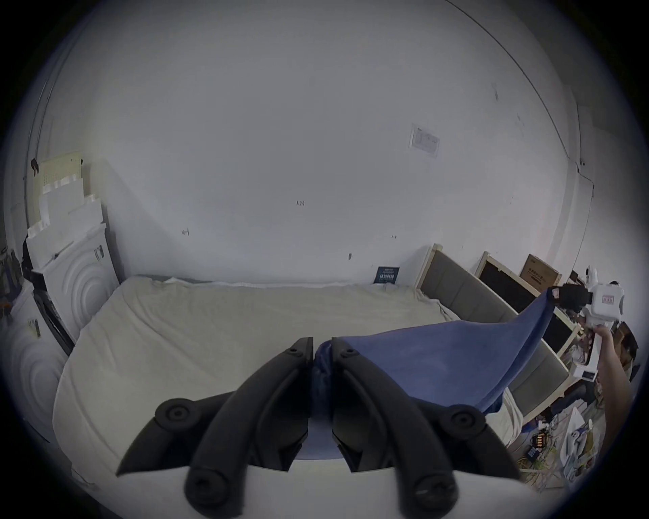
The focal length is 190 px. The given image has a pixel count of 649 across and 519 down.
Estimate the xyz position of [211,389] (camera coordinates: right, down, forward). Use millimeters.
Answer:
(-369, 418, 457)

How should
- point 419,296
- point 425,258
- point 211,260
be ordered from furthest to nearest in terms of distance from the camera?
point 425,258
point 419,296
point 211,260

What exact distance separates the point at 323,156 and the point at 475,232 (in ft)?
4.658

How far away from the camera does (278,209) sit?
0.949m

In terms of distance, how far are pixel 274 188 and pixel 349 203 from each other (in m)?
0.406

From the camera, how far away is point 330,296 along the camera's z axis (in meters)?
1.037

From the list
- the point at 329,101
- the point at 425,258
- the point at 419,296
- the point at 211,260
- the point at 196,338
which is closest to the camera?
the point at 196,338

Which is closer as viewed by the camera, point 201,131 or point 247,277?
point 201,131

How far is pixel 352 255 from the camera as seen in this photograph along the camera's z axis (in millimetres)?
1165

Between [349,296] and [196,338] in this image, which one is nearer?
[196,338]

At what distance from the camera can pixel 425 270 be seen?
1253 mm

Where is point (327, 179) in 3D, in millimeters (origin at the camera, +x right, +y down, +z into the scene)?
(12, -416, 927)

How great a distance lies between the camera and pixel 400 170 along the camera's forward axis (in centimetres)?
97.4

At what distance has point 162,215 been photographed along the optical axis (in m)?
0.800

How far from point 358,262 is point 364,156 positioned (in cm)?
63.2

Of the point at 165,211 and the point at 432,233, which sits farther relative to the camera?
the point at 432,233

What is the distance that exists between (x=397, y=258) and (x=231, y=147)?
119.2 centimetres

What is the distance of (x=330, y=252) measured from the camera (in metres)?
1.124

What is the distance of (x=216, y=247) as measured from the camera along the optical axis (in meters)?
0.959

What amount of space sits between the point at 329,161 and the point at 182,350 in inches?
42.09

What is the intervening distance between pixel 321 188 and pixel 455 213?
1.019m

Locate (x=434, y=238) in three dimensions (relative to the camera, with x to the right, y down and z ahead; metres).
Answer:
(0.800, -0.157, 1.247)

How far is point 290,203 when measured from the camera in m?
0.949
